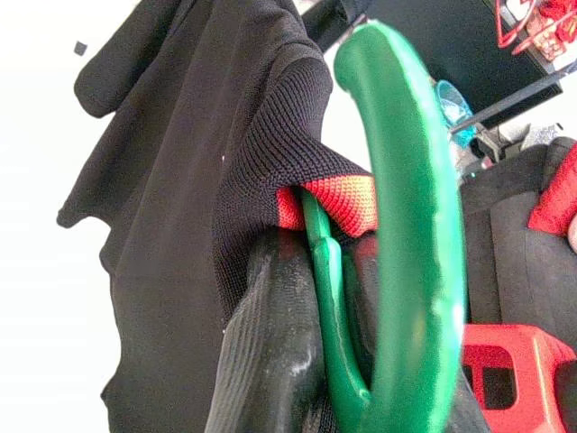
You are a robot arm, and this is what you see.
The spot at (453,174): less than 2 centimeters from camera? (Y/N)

N

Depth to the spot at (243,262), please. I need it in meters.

0.084 meters

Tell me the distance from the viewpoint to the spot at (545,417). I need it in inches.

33.8 inches

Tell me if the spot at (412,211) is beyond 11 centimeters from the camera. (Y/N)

N

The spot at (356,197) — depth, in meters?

0.070 meters

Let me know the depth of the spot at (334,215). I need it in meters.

0.072 meters

